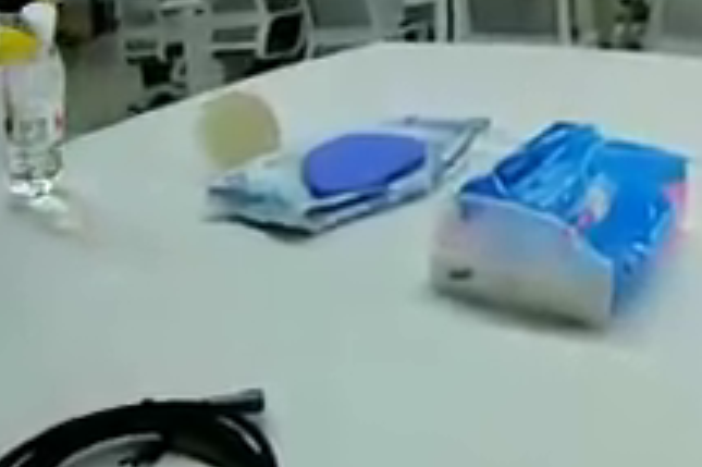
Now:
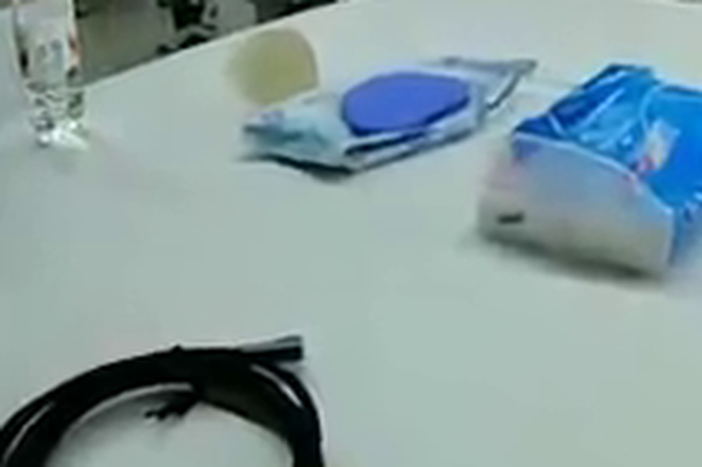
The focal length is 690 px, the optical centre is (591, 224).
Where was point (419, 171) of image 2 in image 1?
[377, 230]
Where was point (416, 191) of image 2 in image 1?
[374, 248]
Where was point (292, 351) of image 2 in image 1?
[254, 403]
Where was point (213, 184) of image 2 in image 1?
[182, 244]
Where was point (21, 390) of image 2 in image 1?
[2, 439]
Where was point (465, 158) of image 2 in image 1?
[420, 217]
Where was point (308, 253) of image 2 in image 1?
[271, 311]
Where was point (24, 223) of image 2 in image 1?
[0, 281]
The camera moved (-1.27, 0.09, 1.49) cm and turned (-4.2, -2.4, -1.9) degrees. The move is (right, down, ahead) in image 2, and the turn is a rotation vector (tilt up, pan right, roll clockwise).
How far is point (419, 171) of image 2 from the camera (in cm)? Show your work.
In image 1: (377, 230)
Lens distortion: too large to triangulate
Depth by eye ≈ 42.4 cm
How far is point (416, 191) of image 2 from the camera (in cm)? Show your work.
In image 1: (374, 248)
Lens distortion: too large to triangulate
Depth by eye ≈ 39.7 cm
